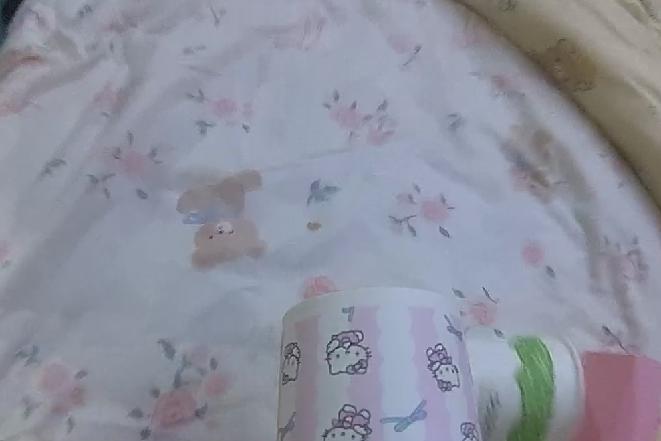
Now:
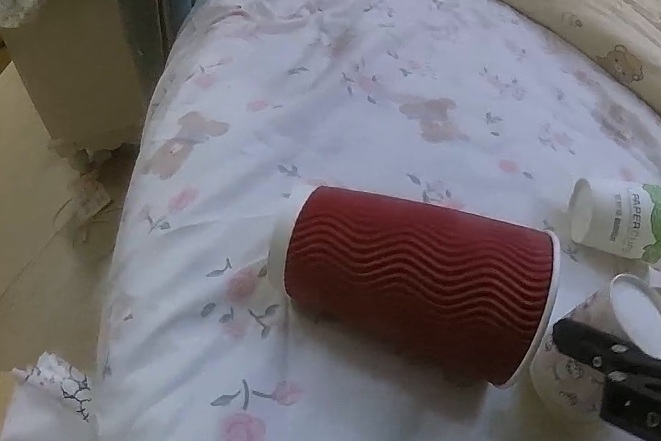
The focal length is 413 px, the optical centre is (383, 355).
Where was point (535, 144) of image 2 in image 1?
[381, 232]
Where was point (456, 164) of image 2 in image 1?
[234, 308]
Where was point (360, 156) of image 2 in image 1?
[106, 317]
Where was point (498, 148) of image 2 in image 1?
[310, 258]
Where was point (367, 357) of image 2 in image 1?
out of view
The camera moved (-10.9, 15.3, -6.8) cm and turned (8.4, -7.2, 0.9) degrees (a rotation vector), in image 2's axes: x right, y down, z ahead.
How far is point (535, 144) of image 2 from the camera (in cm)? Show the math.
Same point in image 1: (381, 232)
Lens distortion: too large to triangulate
Estimated depth ≈ 32.2 cm
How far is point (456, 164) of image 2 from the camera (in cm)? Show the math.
Same point in image 1: (234, 308)
Lens distortion: too large to triangulate
Estimated depth ≈ 28.9 cm
